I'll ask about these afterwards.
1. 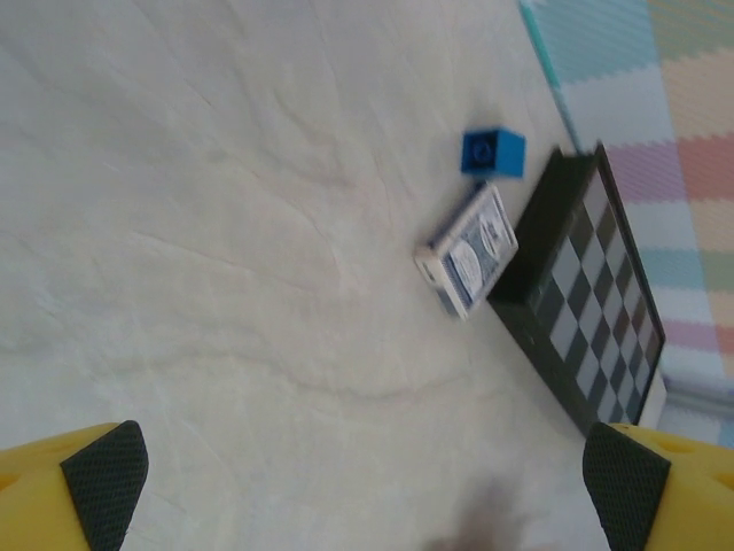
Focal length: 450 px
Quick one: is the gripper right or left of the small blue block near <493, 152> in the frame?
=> left
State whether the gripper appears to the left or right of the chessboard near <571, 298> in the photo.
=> left
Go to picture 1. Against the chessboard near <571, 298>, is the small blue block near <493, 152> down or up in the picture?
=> up
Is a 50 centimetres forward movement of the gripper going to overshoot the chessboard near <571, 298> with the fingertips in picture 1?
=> yes
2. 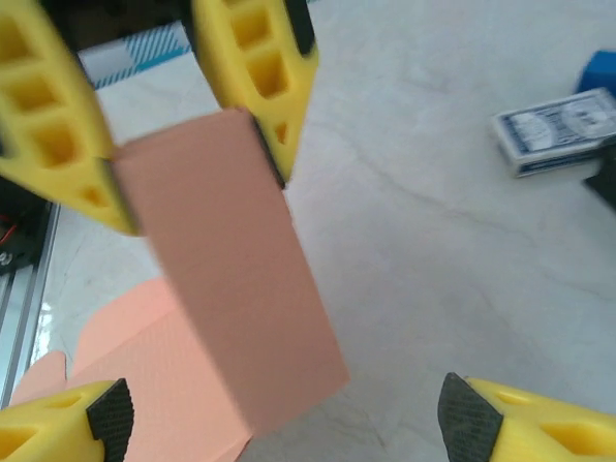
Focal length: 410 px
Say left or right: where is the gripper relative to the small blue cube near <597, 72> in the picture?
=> left
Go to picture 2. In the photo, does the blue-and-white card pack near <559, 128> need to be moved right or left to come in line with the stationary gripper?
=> left
